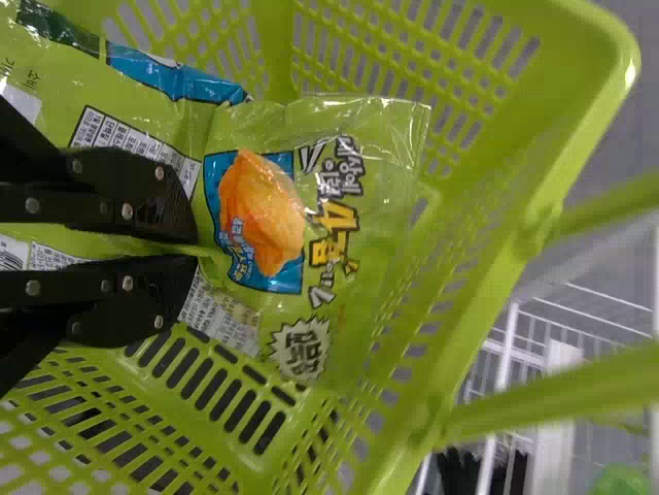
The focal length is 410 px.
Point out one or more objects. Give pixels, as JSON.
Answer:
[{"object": "basket", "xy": [598, 89]}, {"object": "green snack bag", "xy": [375, 249]}]

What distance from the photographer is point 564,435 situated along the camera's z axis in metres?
0.564
